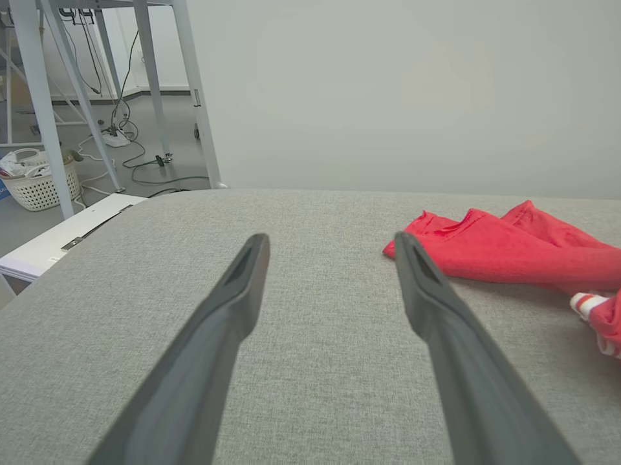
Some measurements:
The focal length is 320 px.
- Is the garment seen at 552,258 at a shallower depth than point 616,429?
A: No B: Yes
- A
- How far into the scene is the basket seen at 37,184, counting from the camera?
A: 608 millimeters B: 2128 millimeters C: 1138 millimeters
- C
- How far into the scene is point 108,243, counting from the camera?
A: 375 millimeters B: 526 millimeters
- A
